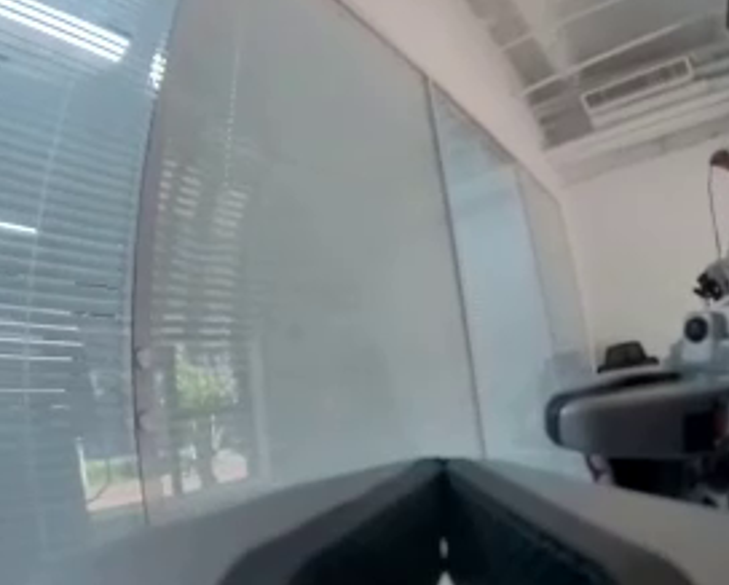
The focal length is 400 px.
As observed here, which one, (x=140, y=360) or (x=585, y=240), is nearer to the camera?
(x=140, y=360)

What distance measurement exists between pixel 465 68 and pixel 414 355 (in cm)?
161.1

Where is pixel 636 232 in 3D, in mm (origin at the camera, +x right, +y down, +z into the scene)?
(2104, -450, 2699)

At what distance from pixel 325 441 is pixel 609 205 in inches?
121.79

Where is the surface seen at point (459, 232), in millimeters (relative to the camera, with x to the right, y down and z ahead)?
(349, -222, 1447)

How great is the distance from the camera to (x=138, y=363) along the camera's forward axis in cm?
57.1

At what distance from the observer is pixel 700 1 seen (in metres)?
1.804

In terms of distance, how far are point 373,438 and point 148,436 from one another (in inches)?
19.83

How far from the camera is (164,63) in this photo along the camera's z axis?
26.70 inches

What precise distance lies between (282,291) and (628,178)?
3177mm

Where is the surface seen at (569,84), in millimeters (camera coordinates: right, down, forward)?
(1640, -1693, 2775)

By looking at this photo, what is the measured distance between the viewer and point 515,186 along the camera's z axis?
212.7 centimetres

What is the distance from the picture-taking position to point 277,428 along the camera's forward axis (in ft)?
2.406

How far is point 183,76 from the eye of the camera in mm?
706

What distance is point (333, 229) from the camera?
3.123 feet

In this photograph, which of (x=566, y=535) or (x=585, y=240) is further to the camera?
(x=585, y=240)

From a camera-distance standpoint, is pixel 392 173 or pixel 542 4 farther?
pixel 542 4

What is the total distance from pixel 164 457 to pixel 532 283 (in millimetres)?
1832

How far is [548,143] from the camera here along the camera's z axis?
10.004 feet

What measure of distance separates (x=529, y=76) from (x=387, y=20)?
2.114m

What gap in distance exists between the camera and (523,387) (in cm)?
161.7

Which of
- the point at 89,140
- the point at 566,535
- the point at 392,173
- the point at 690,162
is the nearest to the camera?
the point at 566,535

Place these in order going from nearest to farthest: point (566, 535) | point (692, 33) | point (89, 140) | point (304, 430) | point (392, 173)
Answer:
point (566, 535) → point (89, 140) → point (304, 430) → point (392, 173) → point (692, 33)
